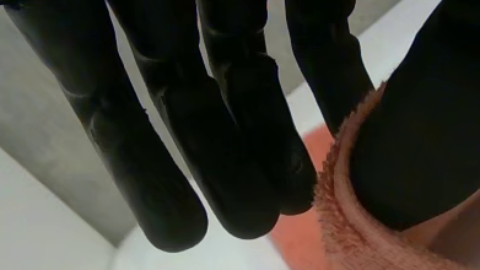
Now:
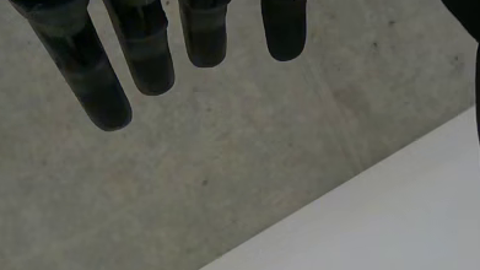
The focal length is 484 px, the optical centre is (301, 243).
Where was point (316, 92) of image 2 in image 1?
out of view
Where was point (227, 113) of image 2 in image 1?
out of view
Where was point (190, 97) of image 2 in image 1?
out of view
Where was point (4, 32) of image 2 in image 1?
out of view
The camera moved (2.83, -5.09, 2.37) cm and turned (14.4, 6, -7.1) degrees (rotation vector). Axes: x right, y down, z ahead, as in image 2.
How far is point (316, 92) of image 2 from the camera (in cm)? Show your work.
Match in image 1: out of view, so can't triangulate
Depth by eye ≈ 67.8 cm
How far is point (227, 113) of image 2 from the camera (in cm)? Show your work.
Match in image 1: out of view, so can't triangulate
Depth by eye ≈ 65.0 cm
